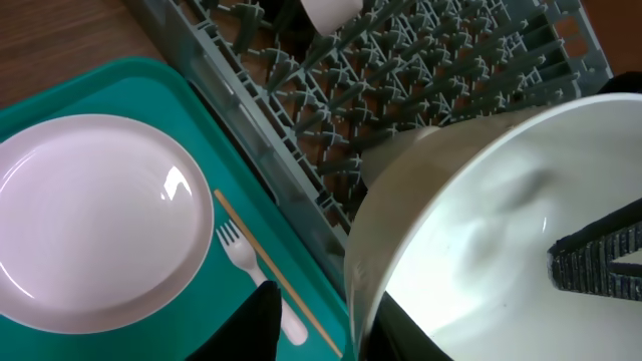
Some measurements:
The lateral shift required before the jaws line up with the bowl at pixel (502,221) is 7.6 cm right.
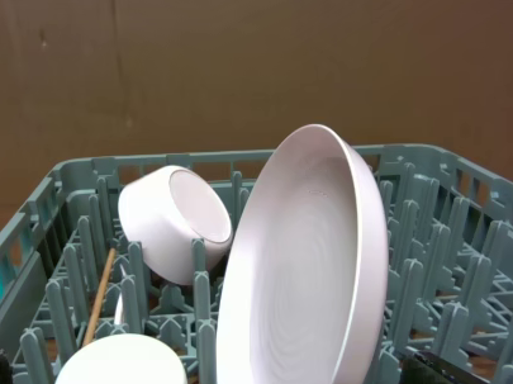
The lateral shift required before the jaws line up with the bowl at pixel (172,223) is 3.0 cm left.
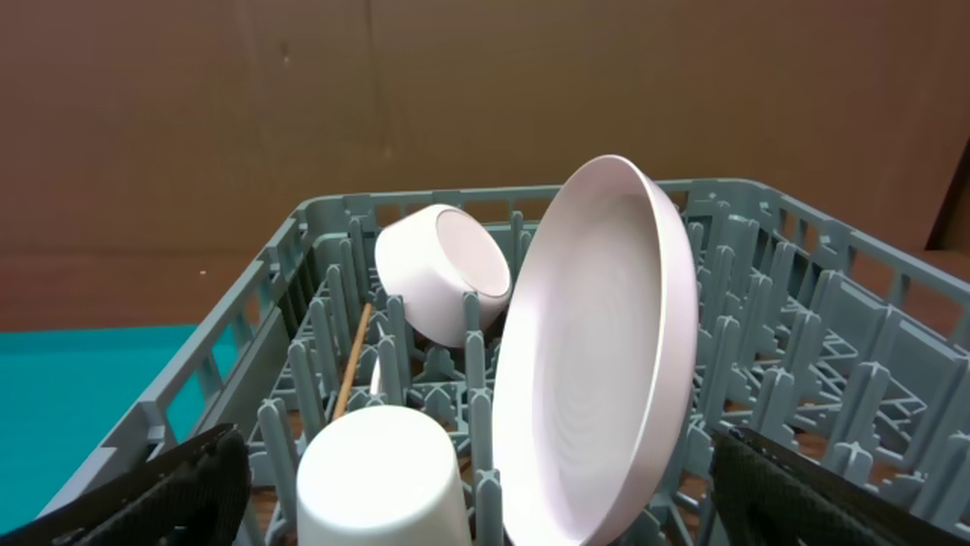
The lateral shift required before the jaws line up with the thin stick at pixel (355,357) is 10.1 cm left.
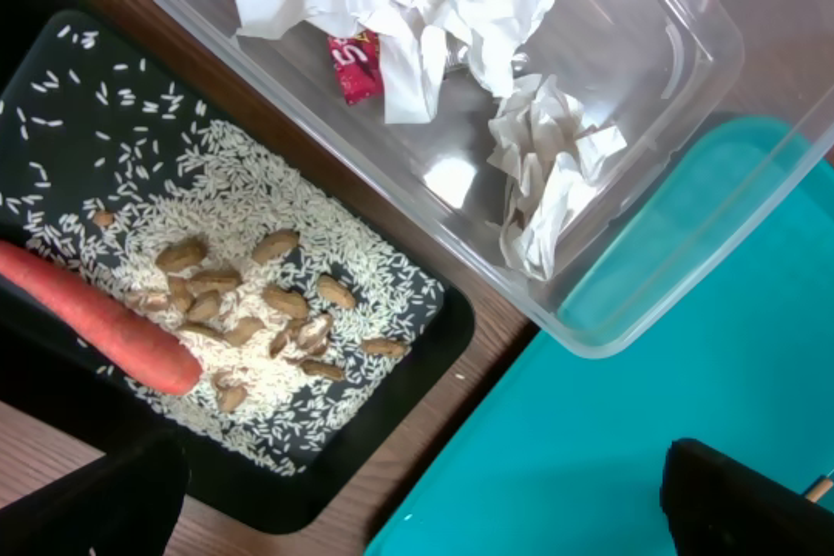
The lateral shift required before the jaws line up with the red wrapper is 3.0 cm left.
